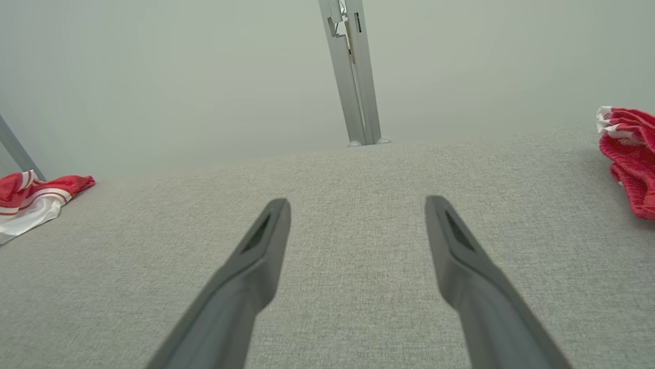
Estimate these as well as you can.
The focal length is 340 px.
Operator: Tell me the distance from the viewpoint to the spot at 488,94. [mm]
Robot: 651 mm
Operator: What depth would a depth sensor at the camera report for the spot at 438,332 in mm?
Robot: 201 mm
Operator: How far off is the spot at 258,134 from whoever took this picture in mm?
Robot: 811 mm
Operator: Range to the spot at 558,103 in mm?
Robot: 629 mm
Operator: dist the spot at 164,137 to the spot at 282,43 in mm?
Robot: 408 mm
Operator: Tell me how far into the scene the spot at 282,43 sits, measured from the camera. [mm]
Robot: 686 mm
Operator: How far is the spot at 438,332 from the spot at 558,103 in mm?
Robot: 626 mm
